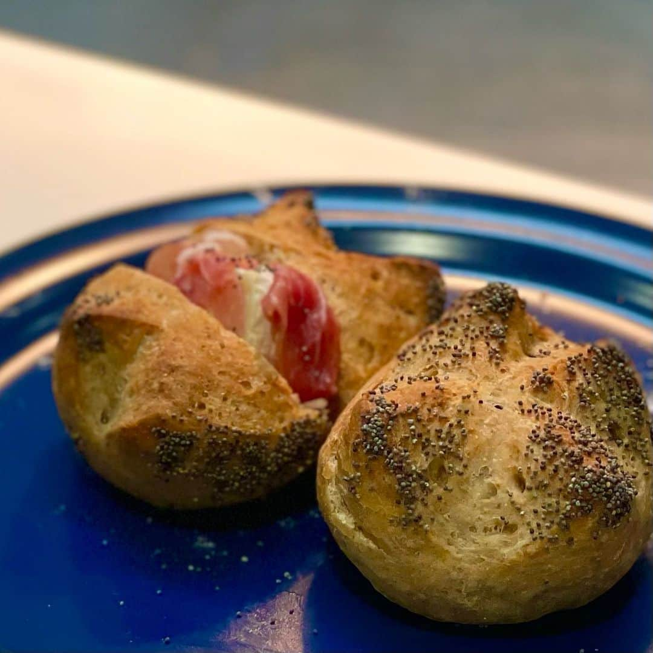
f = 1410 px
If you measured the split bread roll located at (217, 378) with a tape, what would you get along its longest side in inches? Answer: roughly 3.8 in
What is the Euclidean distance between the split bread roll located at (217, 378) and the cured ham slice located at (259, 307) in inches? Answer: roughly 0.9 in
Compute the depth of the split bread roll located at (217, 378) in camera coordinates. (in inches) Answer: roughly 13.1 in
